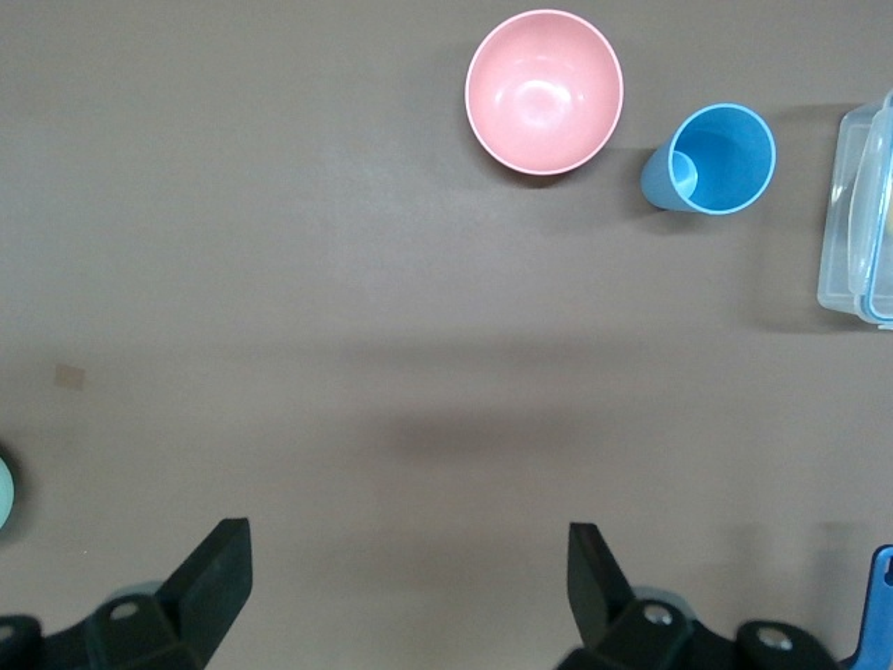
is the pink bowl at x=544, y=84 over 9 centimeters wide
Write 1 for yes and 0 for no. 1
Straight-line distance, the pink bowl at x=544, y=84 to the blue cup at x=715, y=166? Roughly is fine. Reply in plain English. A string stretched from the pink bowl at x=544, y=84 to the blue cup at x=715, y=166 would measure 17 centimeters.
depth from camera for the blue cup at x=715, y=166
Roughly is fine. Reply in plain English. The estimated depth of the blue cup at x=715, y=166 from the camera is 49 centimeters.
